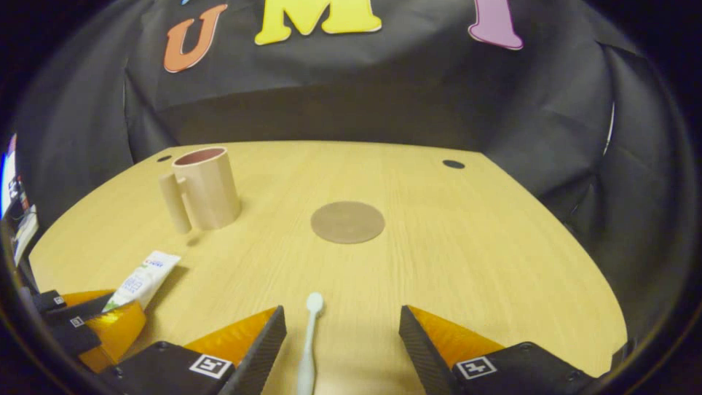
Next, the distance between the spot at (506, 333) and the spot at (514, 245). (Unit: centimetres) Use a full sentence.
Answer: The straight-line distance between the spot at (506, 333) and the spot at (514, 245) is 15.8 cm.
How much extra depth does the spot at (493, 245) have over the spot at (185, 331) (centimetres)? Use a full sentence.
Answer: Along the optical axis, the spot at (493, 245) is offset behind the spot at (185, 331) by 12.8 cm.
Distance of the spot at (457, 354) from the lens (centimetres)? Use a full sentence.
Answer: The photo places the spot at (457, 354) at a depth of 7.6 cm.
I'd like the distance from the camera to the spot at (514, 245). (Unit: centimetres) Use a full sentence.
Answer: The spot at (514, 245) sits 26.0 cm from the camera.
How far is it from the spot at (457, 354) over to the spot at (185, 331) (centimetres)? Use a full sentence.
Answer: The Euclidean distance from the spot at (457, 354) to the spot at (185, 331) measures 21.4 cm.
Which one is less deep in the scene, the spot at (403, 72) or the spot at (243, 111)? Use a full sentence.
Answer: Of the spot at (243, 111) and the spot at (403, 72), the one nearer the lens is the spot at (403, 72).
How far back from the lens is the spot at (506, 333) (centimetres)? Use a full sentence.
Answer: The spot at (506, 333) has a depth from the camera of 14.4 cm.
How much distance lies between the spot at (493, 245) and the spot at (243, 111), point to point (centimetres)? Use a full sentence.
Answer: The distance from the spot at (493, 245) to the spot at (243, 111) is 73.3 cm.
